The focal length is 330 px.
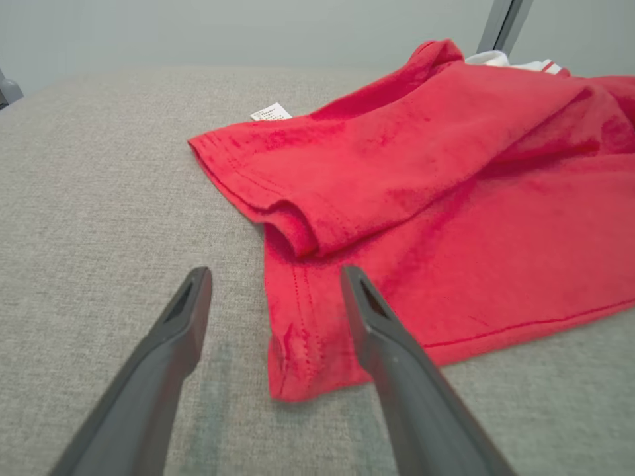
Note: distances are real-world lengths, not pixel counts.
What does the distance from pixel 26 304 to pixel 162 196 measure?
8.1 cm

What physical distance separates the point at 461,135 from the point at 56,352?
199 mm

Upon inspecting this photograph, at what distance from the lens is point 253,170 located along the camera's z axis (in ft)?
0.602

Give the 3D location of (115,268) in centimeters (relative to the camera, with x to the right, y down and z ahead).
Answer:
(-9.3, 1.4, 14.4)

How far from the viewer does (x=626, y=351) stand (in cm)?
13.7

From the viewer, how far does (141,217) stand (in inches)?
6.51

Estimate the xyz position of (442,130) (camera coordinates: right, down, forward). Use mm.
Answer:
(65, -56, 176)

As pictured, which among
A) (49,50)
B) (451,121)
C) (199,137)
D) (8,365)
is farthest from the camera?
(49,50)

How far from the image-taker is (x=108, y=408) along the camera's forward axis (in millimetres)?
56

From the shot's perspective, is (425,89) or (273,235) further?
(425,89)

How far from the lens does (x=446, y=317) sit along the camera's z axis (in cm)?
13.7

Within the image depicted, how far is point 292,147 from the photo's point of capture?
203mm

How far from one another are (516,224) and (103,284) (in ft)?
0.649

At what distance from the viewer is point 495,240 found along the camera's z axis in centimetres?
16.3

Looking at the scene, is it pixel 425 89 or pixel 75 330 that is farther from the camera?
pixel 425 89

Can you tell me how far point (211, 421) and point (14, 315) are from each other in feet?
0.326

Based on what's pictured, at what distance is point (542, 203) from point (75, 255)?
238 millimetres

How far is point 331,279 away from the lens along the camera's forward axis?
138 millimetres

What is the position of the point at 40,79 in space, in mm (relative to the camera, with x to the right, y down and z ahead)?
(-562, -326, 593)

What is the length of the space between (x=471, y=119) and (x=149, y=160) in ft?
0.615

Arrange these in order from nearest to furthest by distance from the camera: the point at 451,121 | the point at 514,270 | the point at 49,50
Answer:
the point at 514,270 → the point at 451,121 → the point at 49,50

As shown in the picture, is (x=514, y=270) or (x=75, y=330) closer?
(x=75, y=330)

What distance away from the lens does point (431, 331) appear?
13.2cm
